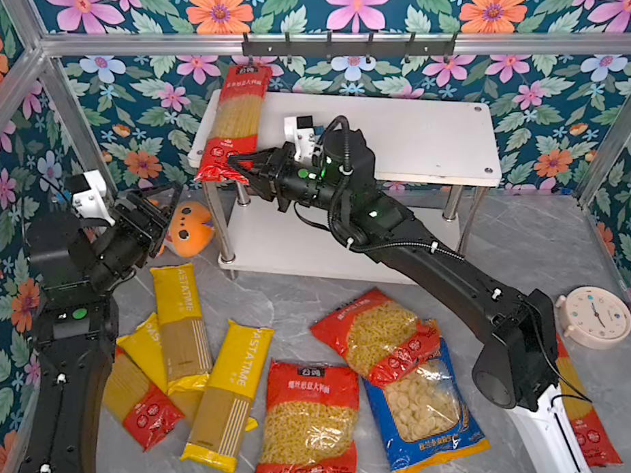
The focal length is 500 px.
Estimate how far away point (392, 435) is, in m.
0.838
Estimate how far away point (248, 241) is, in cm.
106.1
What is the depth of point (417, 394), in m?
0.875
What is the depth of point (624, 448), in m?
0.855
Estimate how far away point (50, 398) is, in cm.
48.2
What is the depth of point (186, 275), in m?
1.062
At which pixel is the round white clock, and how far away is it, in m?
(593, 317), 0.983 m
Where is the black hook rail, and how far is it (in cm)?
(286, 47), 94.2 cm
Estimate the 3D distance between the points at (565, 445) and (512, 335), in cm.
19.7
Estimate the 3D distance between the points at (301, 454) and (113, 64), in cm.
82.4
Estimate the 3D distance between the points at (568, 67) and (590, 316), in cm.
49.8
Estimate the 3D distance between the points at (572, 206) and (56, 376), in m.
1.166
